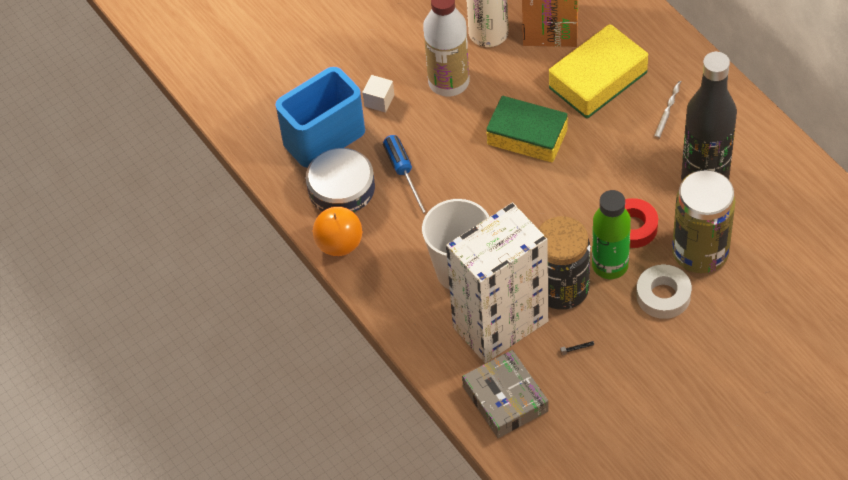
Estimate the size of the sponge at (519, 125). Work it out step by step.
Real size ~ 9.5 cm
Endpoints: (491, 118), (563, 138)
Apparent size = sqrt((563 - 491)**2 + (138 - 118)**2) = 75 px
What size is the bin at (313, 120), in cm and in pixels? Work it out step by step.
Real size ~ 11.7 cm
Endpoints: (282, 140), (359, 93)
Apparent size = sqrt((359 - 282)**2 + (140 - 93)**2) = 90 px
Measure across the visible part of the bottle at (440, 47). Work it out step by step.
Real size ~ 5.3 cm
Endpoints: (425, 49), (467, 46)
Apparent size = sqrt((467 - 425)**2 + (49 - 46)**2) = 42 px
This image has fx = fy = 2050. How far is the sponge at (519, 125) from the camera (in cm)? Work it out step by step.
Depth = focal length * real size / apparent size = 2050 * 9.5 / 75 = 259.7 cm
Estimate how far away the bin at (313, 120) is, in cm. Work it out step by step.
Depth = focal length * real size / apparent size = 2050 * 11.7 / 90 = 266.5 cm
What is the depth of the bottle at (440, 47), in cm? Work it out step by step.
Depth = focal length * real size / apparent size = 2050 * 5.3 / 42 = 258.7 cm
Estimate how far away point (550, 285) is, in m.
2.428
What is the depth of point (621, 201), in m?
2.392
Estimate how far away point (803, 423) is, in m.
2.369
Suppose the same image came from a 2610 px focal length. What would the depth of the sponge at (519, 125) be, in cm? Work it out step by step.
Depth = focal length * real size / apparent size = 2610 * 9.5 / 75 = 330.6 cm
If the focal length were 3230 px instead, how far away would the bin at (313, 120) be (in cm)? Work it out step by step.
Depth = focal length * real size / apparent size = 3230 * 11.7 / 90 = 419.9 cm
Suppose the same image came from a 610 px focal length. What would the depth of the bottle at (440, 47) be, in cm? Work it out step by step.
Depth = focal length * real size / apparent size = 610 * 5.3 / 42 = 77.0 cm
